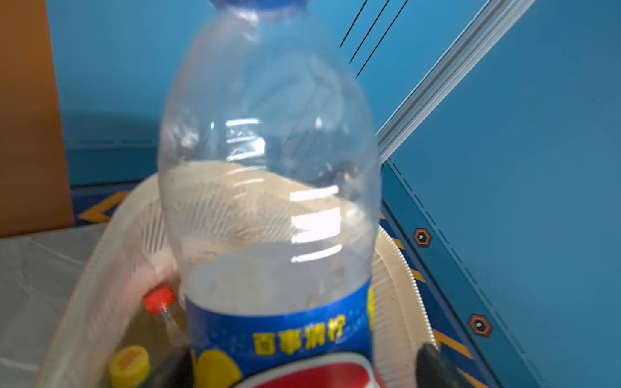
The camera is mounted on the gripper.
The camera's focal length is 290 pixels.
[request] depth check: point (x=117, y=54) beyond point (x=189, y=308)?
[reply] Yes.
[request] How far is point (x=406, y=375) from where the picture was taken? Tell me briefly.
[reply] Roughly 24.1 centimetres.
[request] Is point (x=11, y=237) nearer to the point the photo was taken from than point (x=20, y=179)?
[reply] No.
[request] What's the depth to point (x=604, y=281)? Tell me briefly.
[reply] 44.5 centimetres or so.
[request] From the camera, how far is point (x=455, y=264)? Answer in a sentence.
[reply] It's about 61.6 centimetres away.
